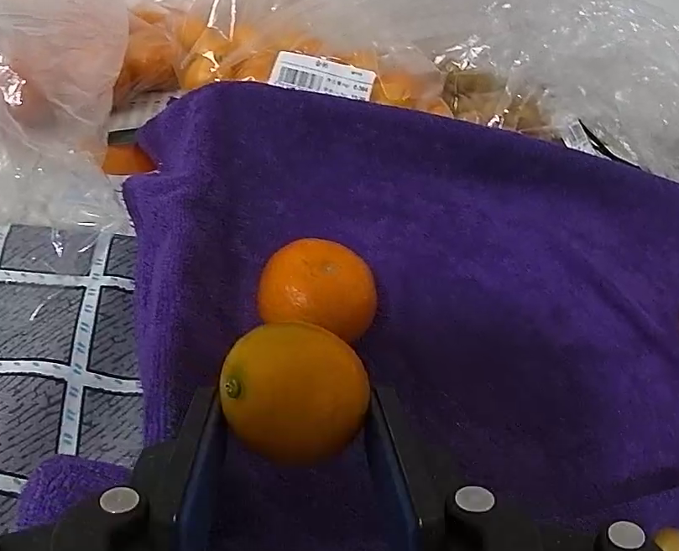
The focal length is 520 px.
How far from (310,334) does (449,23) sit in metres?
0.285

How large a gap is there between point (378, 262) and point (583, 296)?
0.111m

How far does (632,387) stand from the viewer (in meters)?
0.207

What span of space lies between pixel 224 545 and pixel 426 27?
12.67 inches

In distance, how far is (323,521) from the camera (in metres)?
0.133

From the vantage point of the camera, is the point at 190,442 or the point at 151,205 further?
the point at 151,205

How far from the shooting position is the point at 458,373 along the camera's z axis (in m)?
0.189

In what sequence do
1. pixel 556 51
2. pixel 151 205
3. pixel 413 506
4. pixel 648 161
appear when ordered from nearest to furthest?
pixel 413 506
pixel 151 205
pixel 556 51
pixel 648 161

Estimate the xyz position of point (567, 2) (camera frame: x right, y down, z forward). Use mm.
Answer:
(174, -200, 320)

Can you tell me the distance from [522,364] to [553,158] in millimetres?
137

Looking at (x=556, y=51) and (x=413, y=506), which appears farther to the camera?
(x=556, y=51)

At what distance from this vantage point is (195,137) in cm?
19.7

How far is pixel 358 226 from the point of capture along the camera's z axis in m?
0.232

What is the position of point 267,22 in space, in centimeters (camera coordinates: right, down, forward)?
(-4.1, -15.0, 27.9)

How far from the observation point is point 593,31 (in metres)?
0.323

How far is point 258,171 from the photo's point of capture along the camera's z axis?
0.224 m

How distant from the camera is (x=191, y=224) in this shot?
0.537 ft

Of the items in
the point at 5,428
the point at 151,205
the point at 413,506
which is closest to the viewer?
the point at 413,506

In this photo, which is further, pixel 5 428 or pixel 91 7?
pixel 91 7

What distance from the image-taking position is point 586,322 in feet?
0.752

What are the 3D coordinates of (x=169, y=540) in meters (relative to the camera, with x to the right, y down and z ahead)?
(-0.025, 0.041, 0.069)

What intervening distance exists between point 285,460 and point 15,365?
100mm

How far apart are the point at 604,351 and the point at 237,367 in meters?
0.185
